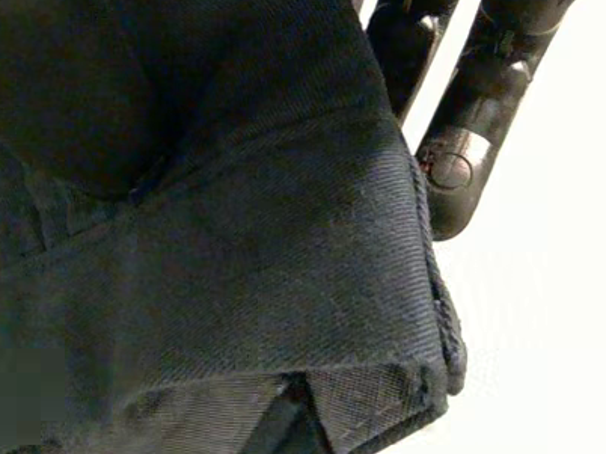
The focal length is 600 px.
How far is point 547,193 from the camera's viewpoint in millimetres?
530

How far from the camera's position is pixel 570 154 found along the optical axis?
532 millimetres

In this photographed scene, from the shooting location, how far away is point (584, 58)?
1.765 ft

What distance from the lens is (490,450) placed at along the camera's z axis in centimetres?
50.8

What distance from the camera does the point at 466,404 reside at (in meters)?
0.509

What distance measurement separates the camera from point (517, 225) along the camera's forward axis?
0.526 metres

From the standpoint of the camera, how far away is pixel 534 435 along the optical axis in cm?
50.8

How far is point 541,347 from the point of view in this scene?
0.515m
